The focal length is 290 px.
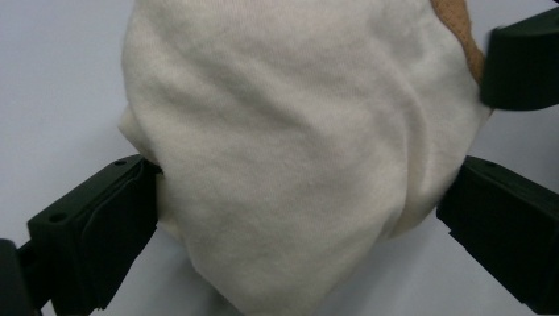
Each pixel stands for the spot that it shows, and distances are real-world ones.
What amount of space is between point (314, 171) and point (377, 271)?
96mm

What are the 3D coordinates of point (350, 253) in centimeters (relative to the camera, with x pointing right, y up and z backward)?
(1.6, -2.2, -6.5)

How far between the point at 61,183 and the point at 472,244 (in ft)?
0.500

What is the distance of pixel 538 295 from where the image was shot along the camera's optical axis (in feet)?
0.201

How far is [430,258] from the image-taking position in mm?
139

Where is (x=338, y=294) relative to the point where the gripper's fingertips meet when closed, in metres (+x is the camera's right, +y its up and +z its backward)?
(0.016, -0.057, -0.012)

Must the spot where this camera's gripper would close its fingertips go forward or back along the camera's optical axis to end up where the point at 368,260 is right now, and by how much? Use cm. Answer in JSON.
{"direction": "forward", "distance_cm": 2.1}

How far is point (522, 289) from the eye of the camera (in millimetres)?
64

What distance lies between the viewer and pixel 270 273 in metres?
0.065

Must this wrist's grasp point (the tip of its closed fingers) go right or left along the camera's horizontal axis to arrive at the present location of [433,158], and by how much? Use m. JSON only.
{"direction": "right", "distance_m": 0.028}

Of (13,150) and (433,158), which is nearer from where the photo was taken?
(433,158)

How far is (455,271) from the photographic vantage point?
0.455 feet

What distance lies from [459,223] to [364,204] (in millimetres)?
36

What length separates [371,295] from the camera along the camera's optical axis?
126 millimetres

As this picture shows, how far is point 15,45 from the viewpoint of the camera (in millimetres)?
147

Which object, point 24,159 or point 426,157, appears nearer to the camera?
point 426,157

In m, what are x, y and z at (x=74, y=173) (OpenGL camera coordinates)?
(-0.090, -0.007, -0.125)

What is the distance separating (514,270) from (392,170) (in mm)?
37

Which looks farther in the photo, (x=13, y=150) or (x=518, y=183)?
(x=13, y=150)

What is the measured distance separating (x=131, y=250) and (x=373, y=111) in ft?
0.230

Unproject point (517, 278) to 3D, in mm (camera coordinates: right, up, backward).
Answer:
(55, -28, -65)

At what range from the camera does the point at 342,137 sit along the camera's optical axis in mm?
58

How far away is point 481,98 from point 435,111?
0.036ft

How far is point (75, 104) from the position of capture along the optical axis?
139 mm

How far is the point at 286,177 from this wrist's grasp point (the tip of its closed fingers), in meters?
0.054
